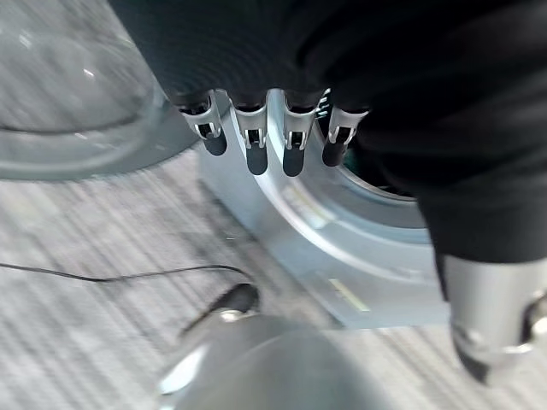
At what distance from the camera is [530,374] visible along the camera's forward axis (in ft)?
2.413

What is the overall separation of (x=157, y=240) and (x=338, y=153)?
545mm

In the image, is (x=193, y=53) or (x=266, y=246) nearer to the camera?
(x=193, y=53)

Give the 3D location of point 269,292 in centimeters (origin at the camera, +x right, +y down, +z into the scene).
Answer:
(-2.2, 16.8, 61.9)

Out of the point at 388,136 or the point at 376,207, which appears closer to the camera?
the point at 388,136

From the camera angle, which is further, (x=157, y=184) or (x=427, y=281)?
(x=157, y=184)

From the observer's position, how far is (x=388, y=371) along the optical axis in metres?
0.620

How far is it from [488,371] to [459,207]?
7.0 centimetres

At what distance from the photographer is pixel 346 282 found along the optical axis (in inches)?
20.84

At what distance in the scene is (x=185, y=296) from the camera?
57.2 cm

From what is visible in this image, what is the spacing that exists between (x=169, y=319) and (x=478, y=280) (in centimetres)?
57.8

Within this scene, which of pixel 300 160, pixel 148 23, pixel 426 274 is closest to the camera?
pixel 148 23

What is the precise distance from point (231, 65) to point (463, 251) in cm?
8.6

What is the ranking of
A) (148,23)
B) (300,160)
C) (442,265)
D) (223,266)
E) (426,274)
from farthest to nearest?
(223,266), (426,274), (300,160), (442,265), (148,23)

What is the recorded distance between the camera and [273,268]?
0.645m

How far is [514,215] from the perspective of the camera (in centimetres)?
6.5

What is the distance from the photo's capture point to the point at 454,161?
0.206 ft

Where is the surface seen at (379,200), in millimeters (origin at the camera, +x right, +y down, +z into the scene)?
(149, -30, 400)

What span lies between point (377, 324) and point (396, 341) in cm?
16.0

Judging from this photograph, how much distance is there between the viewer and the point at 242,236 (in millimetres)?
659

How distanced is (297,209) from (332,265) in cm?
13.3

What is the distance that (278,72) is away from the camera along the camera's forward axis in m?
0.073

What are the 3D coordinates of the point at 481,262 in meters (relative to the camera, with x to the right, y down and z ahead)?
(0.059, 0.012, 0.079)
